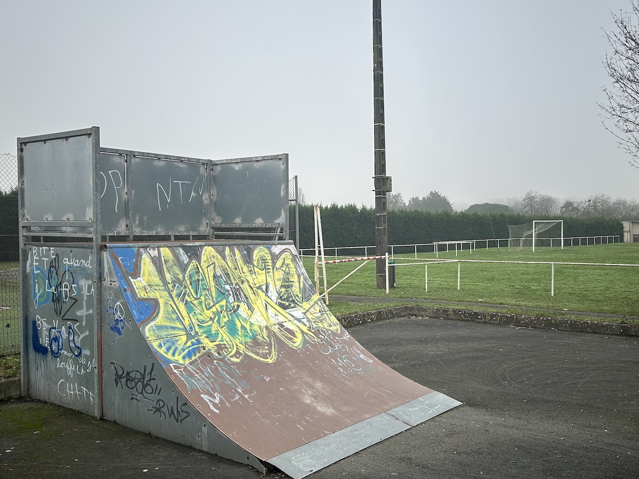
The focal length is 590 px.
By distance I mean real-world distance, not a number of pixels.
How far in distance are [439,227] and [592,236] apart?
79.6 ft

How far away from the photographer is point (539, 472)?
450cm

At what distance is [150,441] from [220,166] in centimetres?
490

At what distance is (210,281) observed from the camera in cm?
679

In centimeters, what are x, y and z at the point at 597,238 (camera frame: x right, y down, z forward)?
(3162, -4, 6723)

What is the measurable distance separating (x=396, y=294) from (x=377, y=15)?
7722 millimetres

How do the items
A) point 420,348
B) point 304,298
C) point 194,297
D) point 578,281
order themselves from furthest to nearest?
point 578,281, point 420,348, point 304,298, point 194,297

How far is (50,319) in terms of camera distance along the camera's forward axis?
255 inches

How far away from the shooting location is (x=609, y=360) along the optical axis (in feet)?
27.6

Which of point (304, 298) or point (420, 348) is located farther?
point (420, 348)

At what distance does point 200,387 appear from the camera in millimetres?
5374

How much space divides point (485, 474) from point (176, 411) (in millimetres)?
2671

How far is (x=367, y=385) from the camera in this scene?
21.5 ft

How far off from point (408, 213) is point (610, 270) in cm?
2157

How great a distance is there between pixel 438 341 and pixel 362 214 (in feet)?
104

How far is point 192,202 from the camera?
9.14 metres

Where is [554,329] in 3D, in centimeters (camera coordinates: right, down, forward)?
(437, 168, 1092)

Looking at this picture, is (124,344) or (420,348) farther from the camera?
(420,348)

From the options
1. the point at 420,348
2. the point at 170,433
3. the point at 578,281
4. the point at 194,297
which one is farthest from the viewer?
the point at 578,281

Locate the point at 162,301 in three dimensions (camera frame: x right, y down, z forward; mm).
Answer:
(-1606, 642, 6095)

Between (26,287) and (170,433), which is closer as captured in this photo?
(170,433)

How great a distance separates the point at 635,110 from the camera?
12088 mm

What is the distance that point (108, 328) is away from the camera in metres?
5.90
